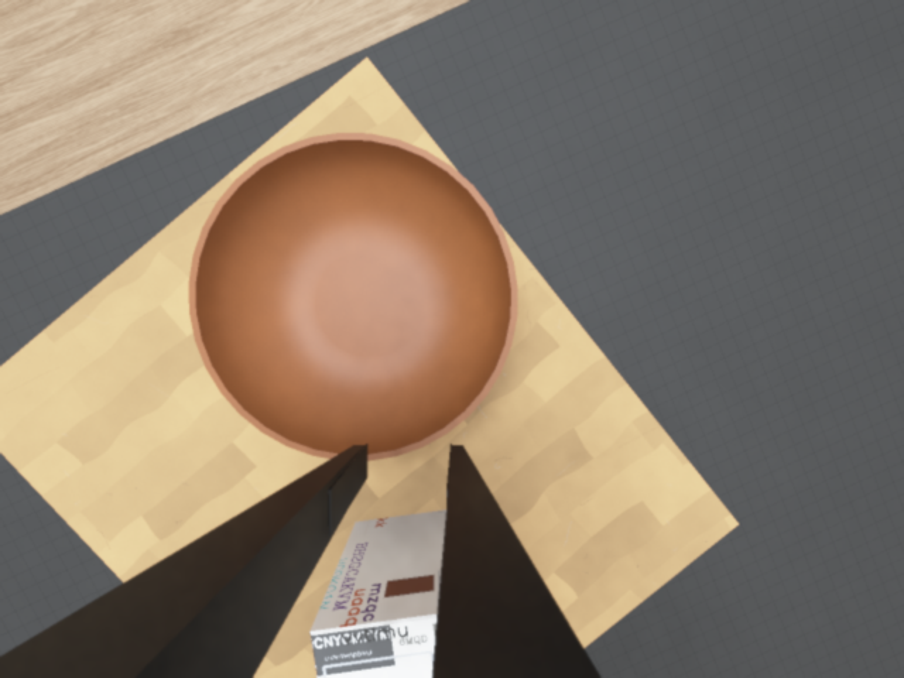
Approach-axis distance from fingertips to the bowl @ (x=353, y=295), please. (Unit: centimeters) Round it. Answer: 6 centimeters
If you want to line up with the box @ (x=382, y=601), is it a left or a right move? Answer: left
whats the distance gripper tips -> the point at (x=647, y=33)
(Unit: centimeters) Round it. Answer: 25 centimeters
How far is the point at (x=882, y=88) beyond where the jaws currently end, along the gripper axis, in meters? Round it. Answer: 0.07 meters
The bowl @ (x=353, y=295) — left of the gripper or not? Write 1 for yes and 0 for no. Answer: 1
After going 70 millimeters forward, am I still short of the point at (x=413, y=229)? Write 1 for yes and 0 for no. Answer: 0
